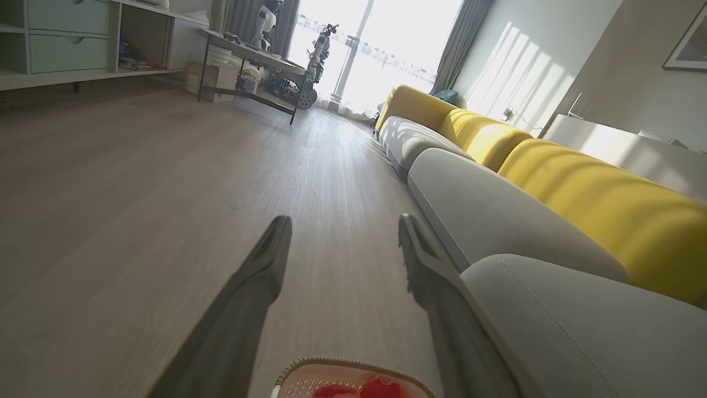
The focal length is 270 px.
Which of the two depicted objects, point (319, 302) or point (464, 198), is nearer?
point (319, 302)

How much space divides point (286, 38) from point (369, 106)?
133.2cm

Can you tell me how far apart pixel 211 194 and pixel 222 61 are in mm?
1382

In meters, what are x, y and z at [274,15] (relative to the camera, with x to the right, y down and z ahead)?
(-0.840, -1.907, 2.911)

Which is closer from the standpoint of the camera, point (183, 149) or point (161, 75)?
point (183, 149)

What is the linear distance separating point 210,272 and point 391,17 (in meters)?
3.811

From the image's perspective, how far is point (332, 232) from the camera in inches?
41.27

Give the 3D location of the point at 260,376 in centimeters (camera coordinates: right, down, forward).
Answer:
(-17.5, 35.8, 51.0)

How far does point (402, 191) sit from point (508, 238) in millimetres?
916

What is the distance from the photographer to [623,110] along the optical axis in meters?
1.727

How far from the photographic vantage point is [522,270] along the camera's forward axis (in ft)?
1.912

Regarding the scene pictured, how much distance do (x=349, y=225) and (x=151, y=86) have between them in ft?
5.723

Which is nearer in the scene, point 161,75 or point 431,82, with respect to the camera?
point 161,75

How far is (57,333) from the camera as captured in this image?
440 mm

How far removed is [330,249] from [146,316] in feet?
1.774

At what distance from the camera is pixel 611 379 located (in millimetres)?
367

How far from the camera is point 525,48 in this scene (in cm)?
253.2

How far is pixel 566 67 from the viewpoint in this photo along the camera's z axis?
6.506 feet

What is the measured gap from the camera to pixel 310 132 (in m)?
2.234

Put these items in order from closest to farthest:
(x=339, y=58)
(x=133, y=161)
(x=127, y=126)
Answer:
(x=133, y=161) < (x=127, y=126) < (x=339, y=58)

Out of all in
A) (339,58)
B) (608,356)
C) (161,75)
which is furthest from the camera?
(339,58)

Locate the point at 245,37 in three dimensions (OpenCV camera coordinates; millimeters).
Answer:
(-1189, -1715, 2990)

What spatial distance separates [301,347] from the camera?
591 mm
